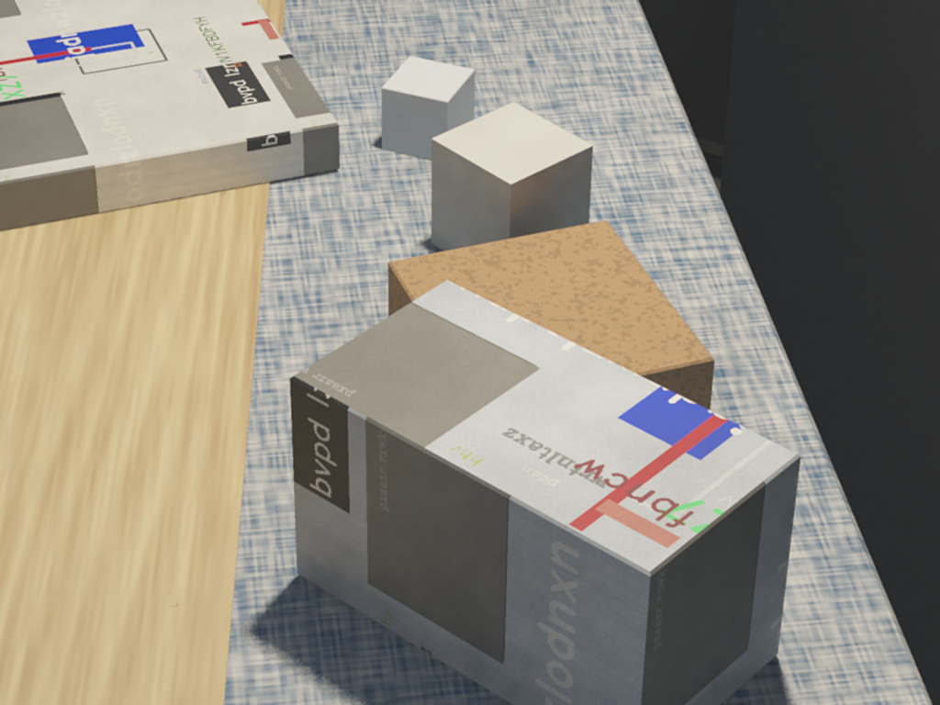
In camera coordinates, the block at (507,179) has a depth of 82.8 cm.
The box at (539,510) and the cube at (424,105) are 30.8 cm apart.
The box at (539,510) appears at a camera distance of 63.5 cm.
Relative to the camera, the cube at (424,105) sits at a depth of 90.9 cm.
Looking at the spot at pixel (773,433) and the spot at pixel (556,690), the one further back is the spot at pixel (773,433).
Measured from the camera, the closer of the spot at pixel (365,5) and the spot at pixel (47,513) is the spot at pixel (47,513).
